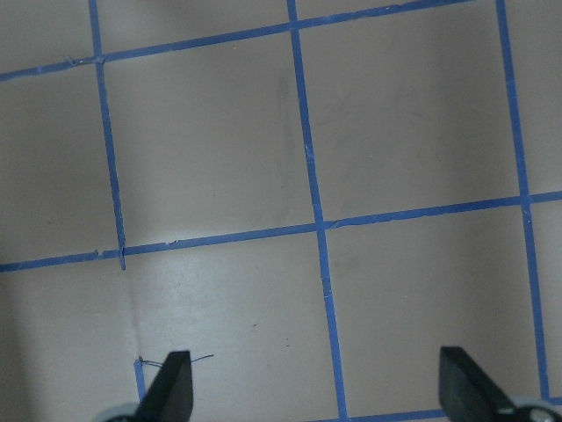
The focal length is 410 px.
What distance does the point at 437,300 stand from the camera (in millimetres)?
485

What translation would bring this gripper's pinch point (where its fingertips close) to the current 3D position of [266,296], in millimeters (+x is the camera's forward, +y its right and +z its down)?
(341, -32, 47)

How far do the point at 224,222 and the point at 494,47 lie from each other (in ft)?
1.239

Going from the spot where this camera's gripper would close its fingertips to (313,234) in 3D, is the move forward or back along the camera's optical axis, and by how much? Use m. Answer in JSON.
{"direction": "forward", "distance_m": 0.334}

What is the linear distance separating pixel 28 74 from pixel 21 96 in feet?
0.096

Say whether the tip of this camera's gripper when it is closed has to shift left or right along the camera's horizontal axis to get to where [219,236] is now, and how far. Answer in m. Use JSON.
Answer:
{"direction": "left", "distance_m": 0.089}

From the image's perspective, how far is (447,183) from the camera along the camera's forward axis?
1.573 feet

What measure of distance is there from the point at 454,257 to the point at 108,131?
0.447m

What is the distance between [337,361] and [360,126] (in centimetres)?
28.5

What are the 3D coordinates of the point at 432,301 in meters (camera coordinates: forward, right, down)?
(0.486, 0.178, 0.107)

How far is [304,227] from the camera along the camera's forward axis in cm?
49.4

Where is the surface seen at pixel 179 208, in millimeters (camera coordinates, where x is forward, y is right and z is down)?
(505, -128, -3)

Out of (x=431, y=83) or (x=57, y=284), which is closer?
(x=431, y=83)

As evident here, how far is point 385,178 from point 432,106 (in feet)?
0.325

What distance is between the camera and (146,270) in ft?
1.677

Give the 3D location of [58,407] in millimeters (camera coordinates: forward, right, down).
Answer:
(527, -292, 255)

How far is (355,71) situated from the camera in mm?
483

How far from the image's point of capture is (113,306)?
20.33 inches

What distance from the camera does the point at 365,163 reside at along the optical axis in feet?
1.595

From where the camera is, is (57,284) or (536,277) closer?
(536,277)

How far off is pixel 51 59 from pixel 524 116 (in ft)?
1.893

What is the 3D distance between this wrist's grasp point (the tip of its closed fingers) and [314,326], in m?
0.349

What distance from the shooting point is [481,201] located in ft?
1.566

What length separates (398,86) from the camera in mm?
480

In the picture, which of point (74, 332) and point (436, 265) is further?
point (74, 332)
